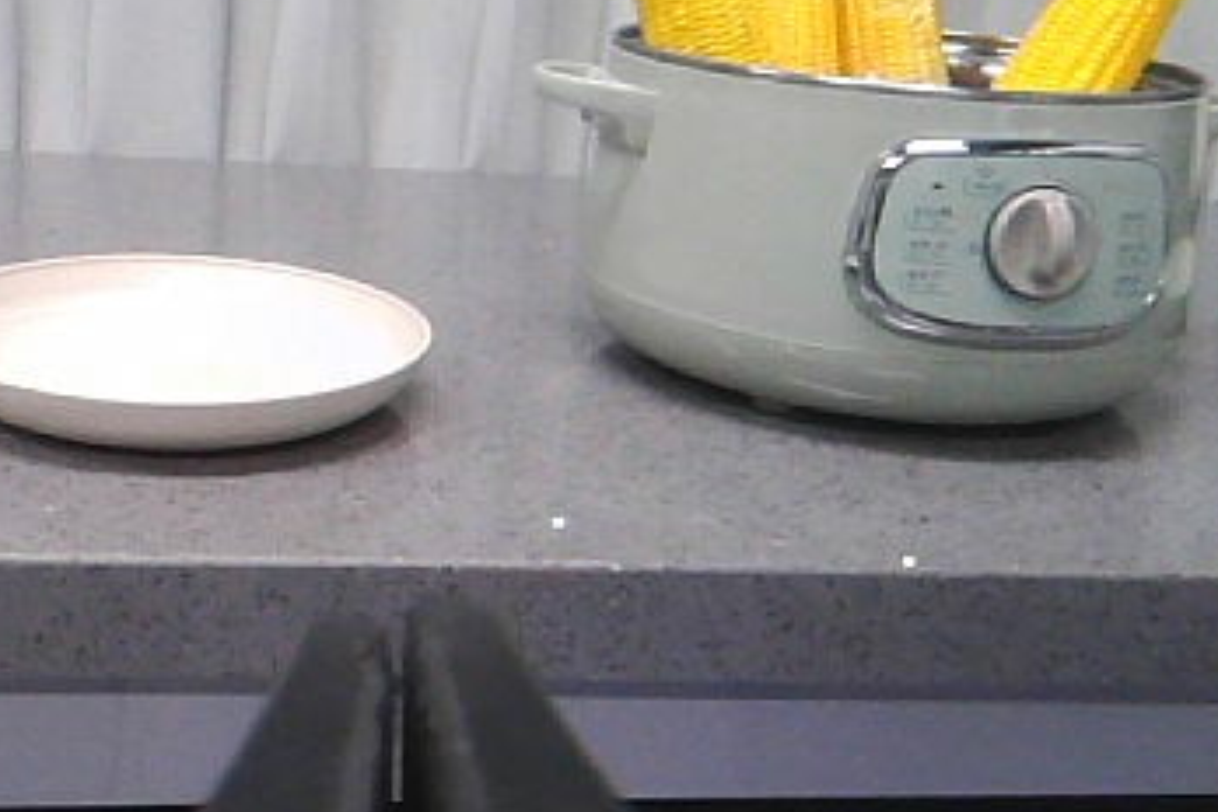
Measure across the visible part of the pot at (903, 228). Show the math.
Physical span ≈ 22.9 cm
Opposite edges: (586, 222), (1195, 234)
Span in the image = √((1195 - 586)² + (234 - 222)²) = 609 px
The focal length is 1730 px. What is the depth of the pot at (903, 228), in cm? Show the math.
Distance from the camera = focal length × physical span / span in the image = 1730 × 22.9 / 609 = 65.1 cm
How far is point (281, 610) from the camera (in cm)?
52.0
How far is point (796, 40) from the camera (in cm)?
76.9
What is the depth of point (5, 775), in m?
0.53
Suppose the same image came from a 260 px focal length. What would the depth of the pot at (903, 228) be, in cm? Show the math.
Distance from the camera = focal length × physical span / span in the image = 260 × 22.9 / 609 = 9.8 cm
